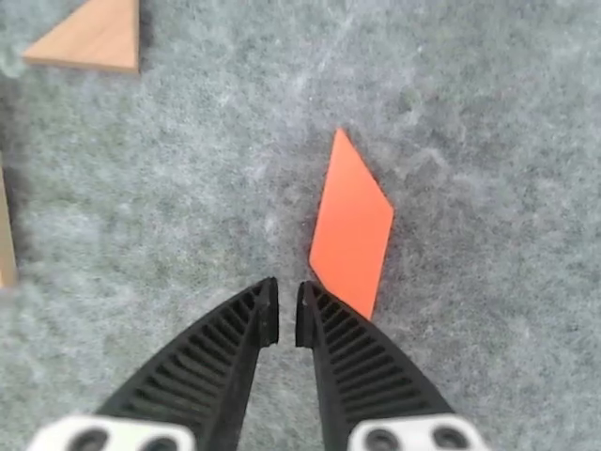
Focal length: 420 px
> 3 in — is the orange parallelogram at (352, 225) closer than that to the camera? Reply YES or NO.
NO
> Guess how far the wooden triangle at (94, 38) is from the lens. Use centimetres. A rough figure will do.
around 14 cm
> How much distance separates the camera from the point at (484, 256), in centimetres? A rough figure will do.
around 16 cm
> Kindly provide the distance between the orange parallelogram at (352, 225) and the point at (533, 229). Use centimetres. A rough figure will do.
around 7 cm
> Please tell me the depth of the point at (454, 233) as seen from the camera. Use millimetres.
around 160 mm
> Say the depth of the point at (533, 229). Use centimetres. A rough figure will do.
around 16 cm
